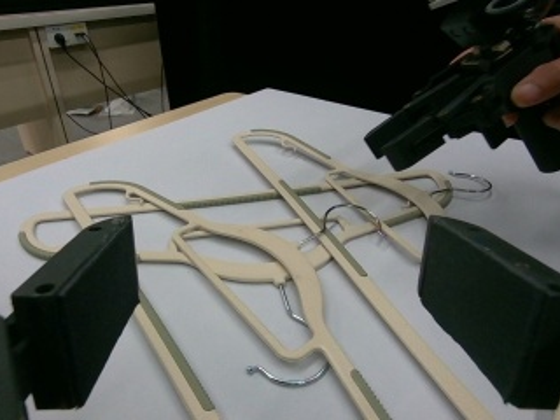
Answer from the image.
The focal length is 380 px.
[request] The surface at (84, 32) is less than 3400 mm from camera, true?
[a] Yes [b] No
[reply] [a]
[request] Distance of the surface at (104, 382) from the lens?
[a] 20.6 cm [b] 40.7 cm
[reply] [a]
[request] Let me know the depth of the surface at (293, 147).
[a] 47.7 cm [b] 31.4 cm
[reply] [a]
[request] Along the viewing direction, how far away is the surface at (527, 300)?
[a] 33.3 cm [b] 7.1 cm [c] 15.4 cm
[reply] [b]
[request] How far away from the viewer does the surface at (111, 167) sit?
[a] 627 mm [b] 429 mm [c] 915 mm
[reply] [b]
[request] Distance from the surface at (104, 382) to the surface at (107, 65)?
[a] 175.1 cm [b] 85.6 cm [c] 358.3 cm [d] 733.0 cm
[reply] [a]
